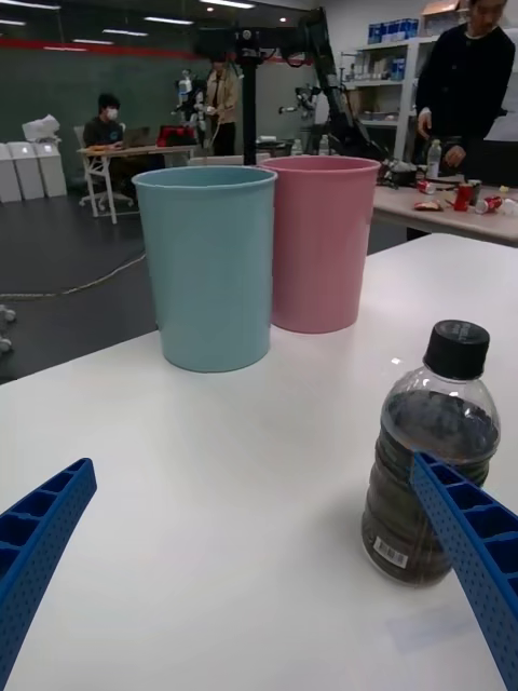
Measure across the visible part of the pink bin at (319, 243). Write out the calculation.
True span ≈ 26.8 cm
Edges: (320, 156), (320, 333)
Span in the image = 333 - 156 = 177 px
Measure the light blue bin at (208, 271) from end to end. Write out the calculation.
True span ≈ 26.8 cm
Edges: (204, 167), (212, 372)
Span in the image = √((212 - 204)² + (372 - 167)²) = 205 px
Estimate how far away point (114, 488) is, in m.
0.373
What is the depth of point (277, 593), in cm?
28.9
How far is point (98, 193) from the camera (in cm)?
509.7
